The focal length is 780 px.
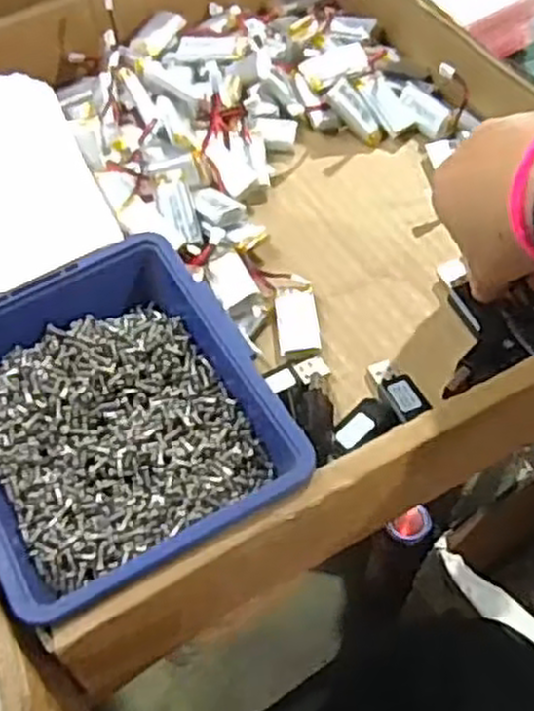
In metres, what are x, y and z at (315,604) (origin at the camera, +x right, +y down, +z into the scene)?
(0.063, 0.331, 1.034)

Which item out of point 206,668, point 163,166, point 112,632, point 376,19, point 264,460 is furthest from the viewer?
point 206,668

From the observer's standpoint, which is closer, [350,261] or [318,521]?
[318,521]

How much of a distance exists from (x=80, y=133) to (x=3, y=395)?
0.594ft

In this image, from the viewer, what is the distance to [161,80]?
45.7cm

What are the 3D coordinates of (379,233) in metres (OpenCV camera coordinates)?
(0.062, -0.068, 0.436)

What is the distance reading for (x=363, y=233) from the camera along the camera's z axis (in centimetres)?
43.7

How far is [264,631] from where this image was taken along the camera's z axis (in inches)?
40.26

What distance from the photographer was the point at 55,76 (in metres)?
0.505

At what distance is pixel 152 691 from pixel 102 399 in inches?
30.82

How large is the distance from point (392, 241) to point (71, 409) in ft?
0.661

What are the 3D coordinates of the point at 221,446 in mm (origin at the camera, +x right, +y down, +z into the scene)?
(-19, 37, 315)

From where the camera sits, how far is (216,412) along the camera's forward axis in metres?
0.323

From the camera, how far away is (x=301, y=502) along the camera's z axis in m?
0.289

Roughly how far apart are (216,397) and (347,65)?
248 millimetres

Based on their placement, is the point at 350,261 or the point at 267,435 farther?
the point at 350,261

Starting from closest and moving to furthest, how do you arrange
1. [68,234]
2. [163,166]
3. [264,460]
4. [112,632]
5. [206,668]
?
1. [112,632]
2. [264,460]
3. [68,234]
4. [163,166]
5. [206,668]

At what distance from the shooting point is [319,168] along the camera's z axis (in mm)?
464

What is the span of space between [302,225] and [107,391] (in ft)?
0.528

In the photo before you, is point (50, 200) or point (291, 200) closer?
point (50, 200)

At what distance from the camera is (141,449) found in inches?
12.74

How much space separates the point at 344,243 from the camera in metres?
0.433

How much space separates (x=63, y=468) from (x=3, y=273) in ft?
0.377
